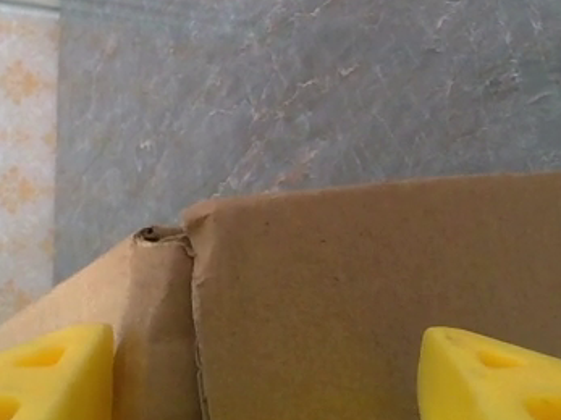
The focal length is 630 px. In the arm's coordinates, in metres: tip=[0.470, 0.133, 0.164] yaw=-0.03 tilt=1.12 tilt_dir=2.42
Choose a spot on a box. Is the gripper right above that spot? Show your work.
Box: at (270, 319)
Where the gripper would land: (274, 356)
Error right in the picture ~ 0.003 m
Error up in the picture ~ 0.006 m
Picture right, in the arm's axes = (cos(yaw), sin(yaw)) = (cos(-0.03), sin(-0.03)) = (1.000, -0.030)
Picture up, in the arm's axes = (-sin(yaw), cos(yaw)) = (0.030, 1.000)
Move = error right * picture right + error up * picture up = 0.003 * (1.000, -0.030) + 0.006 * (0.030, 1.000) = (0.003, 0.006) m
Target = tip + move = (0.470, 0.133) + (0.003, 0.006) = (0.473, 0.139) m
Distance to move = sqrt(0.003**2 + 0.006**2) = 0.007 m
Lined up (within 0.02 m)? 0.007 < 0.02, so yes
